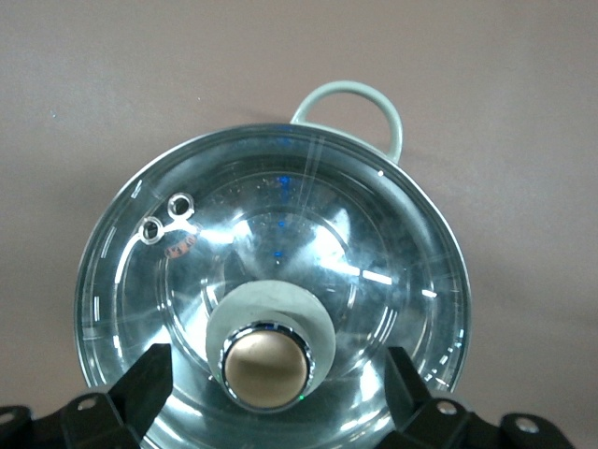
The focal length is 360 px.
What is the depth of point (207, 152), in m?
0.212
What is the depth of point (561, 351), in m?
0.371
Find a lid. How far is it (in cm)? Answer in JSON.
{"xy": [295, 212], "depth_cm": 29.0}
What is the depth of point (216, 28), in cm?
32.7
